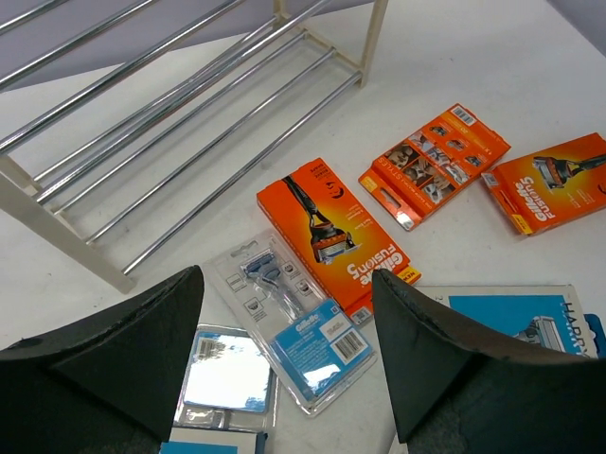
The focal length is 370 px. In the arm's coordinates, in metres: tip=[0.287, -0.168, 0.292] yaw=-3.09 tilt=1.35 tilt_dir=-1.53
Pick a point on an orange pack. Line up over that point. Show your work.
Orange pack: at (434, 163)
Going straight down, the gripper lands at: (283, 359)
Error right in the image ≈ 0.188 m
Error up in the image ≈ 0.248 m
Image right, in the arm's axes = (cos(yaw), sin(yaw)) = (cos(-3.09), sin(-3.09)) = (-0.999, -0.052)
Image up, in the arm's axes = (-sin(yaw), cos(yaw)) = (0.052, -0.999)
Move = error right × image right + error up × image up = 0.188 × (-0.999, -0.052) + 0.248 × (0.052, -0.999) = (-0.175, -0.258) m
New position = tip + move = (0.287, -0.168) + (-0.175, -0.258) = (0.112, -0.426) m
Length of the move = √((-0.175)² + (-0.258)²) = 0.312 m
Lined up already (within 0.02 m)? 0.312 ≥ 0.02, so no
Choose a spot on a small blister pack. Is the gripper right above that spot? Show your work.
Small blister pack: at (316, 352)
Going straight down, the gripper lands at: (283, 359)
Error right in the image ≈ 0.033 m
Error up in the image ≈ 0.007 m
Image right, in the arm's axes = (cos(yaw), sin(yaw)) = (cos(-3.09), sin(-3.09)) = (-0.999, -0.052)
Image up, in the arm's axes = (-sin(yaw), cos(yaw)) = (0.052, -0.999)
Move = error right × image right + error up × image up = 0.033 × (-0.999, -0.052) + 0.007 × (0.052, -0.999) = (-0.033, -0.009) m
New position = tip + move = (0.287, -0.168) + (-0.033, -0.009) = (0.254, -0.177) m
Length of the move = √((-0.033)² + (-0.009)²) = 0.034 m
Lined up (within 0.02 m)? 0.034 ≥ 0.02, so no
